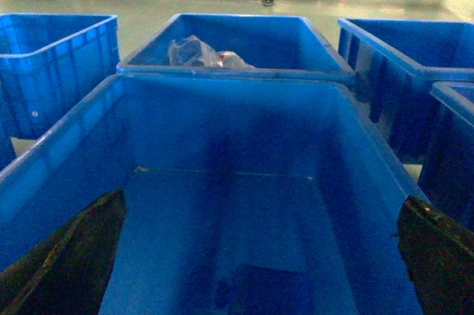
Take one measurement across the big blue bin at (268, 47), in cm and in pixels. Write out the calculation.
True span: about 34.8 cm
Endpoints: (146, 41), (336, 51)
Span in pixels = sqrt((336 - 146)^2 + (51 - 41)^2) = 190 px
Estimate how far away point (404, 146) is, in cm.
53.9
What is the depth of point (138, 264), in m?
0.38
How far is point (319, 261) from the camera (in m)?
0.38
